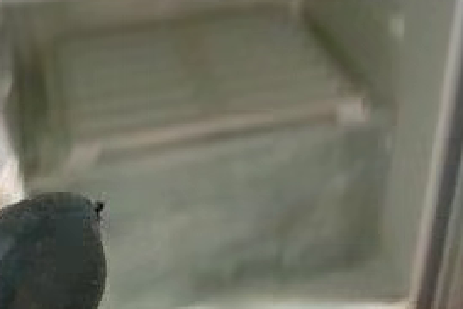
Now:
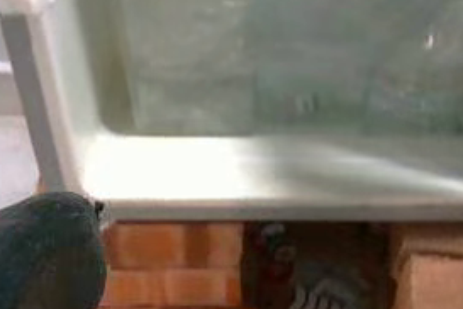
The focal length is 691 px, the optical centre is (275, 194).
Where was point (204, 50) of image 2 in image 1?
[147, 256]
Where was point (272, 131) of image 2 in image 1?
[208, 297]
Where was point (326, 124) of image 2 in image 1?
[250, 283]
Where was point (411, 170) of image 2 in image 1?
[324, 305]
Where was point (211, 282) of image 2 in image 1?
out of view
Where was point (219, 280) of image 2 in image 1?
out of view
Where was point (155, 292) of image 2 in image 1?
out of view
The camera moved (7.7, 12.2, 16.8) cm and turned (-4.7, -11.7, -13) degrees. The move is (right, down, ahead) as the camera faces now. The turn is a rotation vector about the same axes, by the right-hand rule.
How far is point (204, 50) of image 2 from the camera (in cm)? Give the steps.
Same point in image 1: (147, 256)
Lens distortion: small
Corrected for the turn = (147, 256) rotated by (4.7, 11.7, 13) degrees = (285, 185)
Parallax in y = 185 − 50 = 135 px
Pixels from centre = 185 − 194 = -9 px
Depth = (focal length × move down − pixels from centre × move ahead) / parallax = (691 × 12.2 − (-9) × 16.8) / 135 = (8430.2 − (-151.2)) / 135 = 8581.4 / 135 = 63.6 cm
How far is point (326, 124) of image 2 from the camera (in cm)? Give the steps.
Same point in image 1: (250, 283)
Lens distortion: small
Corrected for the turn = (250, 283) rotated by (4.7, 11.7, 13) degrees = (378, 235)
Parallax in y = 235 − 124 = 111 px
Pixels from centre = 235 − 194 = 41 px
Depth = (focal length × move down − pixels from centre × move ahead) / parallax = (691 × 12.2 − 41 × 16.8) / 111 = (8430.2 − 688.8) / 111 = 7741.4 / 111 = 69.7 cm
